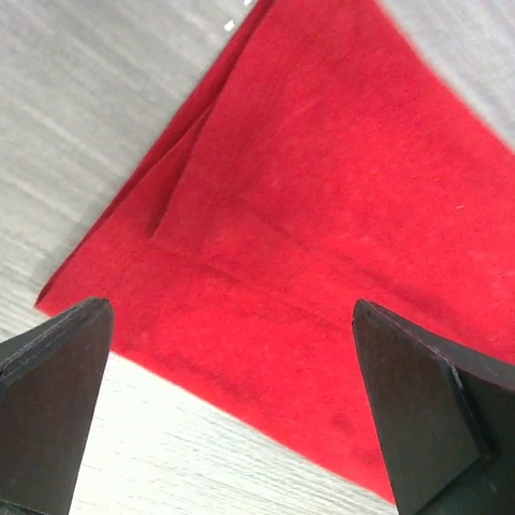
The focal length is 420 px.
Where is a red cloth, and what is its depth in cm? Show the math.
Pixel: (322, 177)
Edge pixels: (248, 421), (474, 118)
Apparent span = sqrt((474 - 248)^2 + (421 - 118)^2) = 378 px
Real span: about 21.8 cm
Depth = focal length * real span / apparent span = 420 * 21.8 / 378 = 24.2 cm
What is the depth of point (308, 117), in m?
0.211
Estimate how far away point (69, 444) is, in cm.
11.2
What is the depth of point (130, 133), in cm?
19.4
